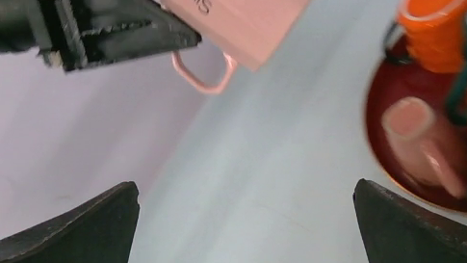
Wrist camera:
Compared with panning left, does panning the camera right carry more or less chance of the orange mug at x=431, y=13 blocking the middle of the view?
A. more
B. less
A. more
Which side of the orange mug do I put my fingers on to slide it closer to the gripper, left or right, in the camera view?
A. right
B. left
A. right
